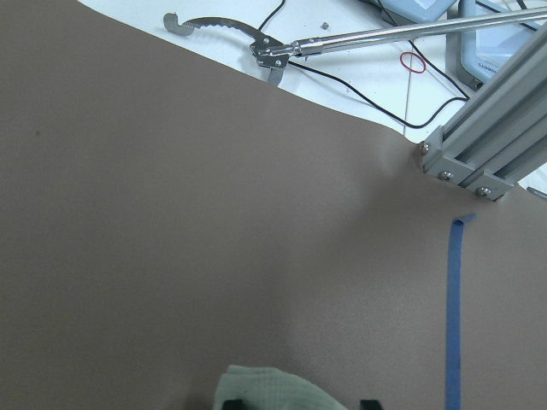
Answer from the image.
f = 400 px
How far do you reckon the surface at x=131, y=242 is from the surface at x=49, y=365? Report lengths in inches.
Answer: Roughly 2.7 inches
Let me know the depth of the surface at x=353, y=41. Report lengths in inches.
Answer: Roughly 19.0 inches
Looking at this photo, what's the depth of the surface at x=36, y=157? Report lengths in inches.
Answer: Roughly 8.8 inches
How much extra depth does the surface at x=389, y=116 have over the surface at x=131, y=242? Report lengths in inches.
Answer: Roughly 10.7 inches
